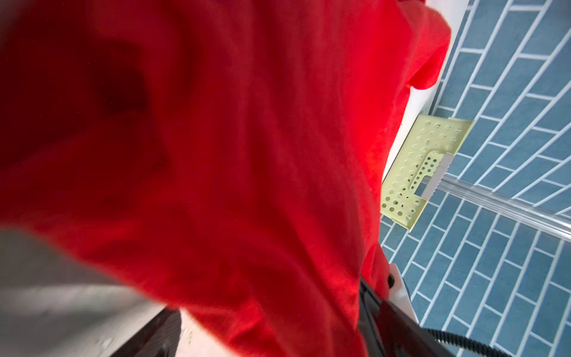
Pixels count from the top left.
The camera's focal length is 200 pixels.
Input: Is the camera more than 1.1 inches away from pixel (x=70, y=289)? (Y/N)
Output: Y.
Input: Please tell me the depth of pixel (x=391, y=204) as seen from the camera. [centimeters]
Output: ~40 centimeters.
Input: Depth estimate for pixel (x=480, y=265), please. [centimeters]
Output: ~53 centimeters.
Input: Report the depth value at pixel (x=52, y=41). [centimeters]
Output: ~5 centimeters.
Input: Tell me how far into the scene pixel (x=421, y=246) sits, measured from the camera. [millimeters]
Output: ~594 millimeters.
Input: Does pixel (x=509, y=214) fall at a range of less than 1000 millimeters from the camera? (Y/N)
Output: Y.
